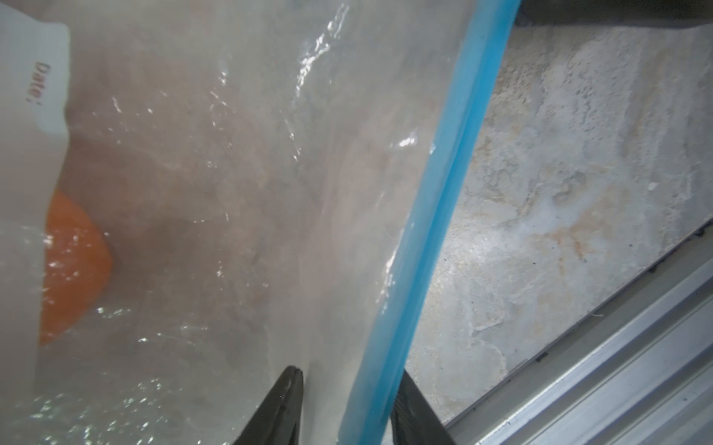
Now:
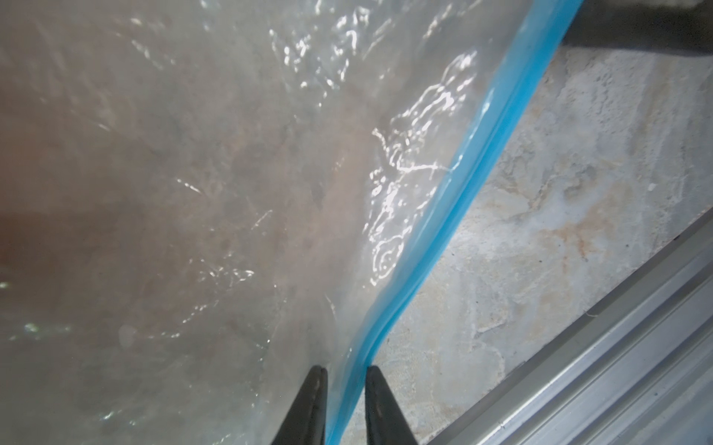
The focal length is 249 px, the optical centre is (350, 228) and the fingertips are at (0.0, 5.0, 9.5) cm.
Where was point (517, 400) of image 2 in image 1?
[522, 397]
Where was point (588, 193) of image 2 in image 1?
[580, 197]
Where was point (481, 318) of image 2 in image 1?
[478, 317]
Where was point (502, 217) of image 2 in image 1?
[490, 224]
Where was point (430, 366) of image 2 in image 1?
[431, 361]
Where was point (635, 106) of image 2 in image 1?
[622, 111]
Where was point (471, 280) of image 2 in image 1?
[465, 283]
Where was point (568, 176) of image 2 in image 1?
[555, 183]
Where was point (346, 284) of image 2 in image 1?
[351, 291]
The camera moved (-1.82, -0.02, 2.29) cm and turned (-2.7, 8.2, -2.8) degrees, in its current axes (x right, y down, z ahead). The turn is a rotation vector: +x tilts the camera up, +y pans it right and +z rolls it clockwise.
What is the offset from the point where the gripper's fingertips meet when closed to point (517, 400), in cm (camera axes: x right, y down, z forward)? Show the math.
In image 1: (522, 397)
Lens distortion: small
Corrected for the turn = (522, 397) rotated by (2.7, -8.2, 2.8) degrees = (463, 375)
Disparity in x = 463 - 517 = -54 px
Pixels from centre = 463 - 350 = 113 px
Depth = (focal length * move right - pixels from centre * move ahead) / disparity = (249 * (-1.82) - 113 * 2.29) / (-54) = (-453.18 - 258.77) / (-54) = -711.95 / (-54) = 13.2 cm
Right of the camera ~ 8.9 cm
Down from the camera ~ 8.6 cm
From the fingertips = (right, down, depth) - fingertips = (8.9, 8.6, 13.2) - (0.0, 5.0, 9.5) = (8.9, 3.6, 3.7) cm
Would the fingertips close on that exact spot? no
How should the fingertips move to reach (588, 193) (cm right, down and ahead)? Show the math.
In image 1: (580, 197)
Lens distortion: small
Corrected for the turn = (580, 197) rotated by (2.7, -8.2, 2.8) degrees = (524, 198)
Disparity in x = 524 - 588 = -64 px
Pixels from centre = 524 - 350 = 174 px
Depth = (focal length * move right - pixels from centre * move ahead) / disparity = (249 * (-1.82) - 174 * 2.29) / (-64) = (-453.18 - 398.46) / (-64) = -851.64 / (-64) = 13.3 cm
Right of the camera = (x - centre x) * depth / focal length = (588 - 350) * 13.3 / 249 = 12.7 cm
Down from the camera = (y - centre y) * depth / focal length = (193 - 228) * 13.3 / 249 = -1.9 cm
From the fingertips = (right, down, depth) - fingertips = (12.7, -1.9, 13.3) - (0.0, 5.0, 9.5) = (12.7, -6.9, 3.8) cm
Would the fingertips close on that exact spot? no
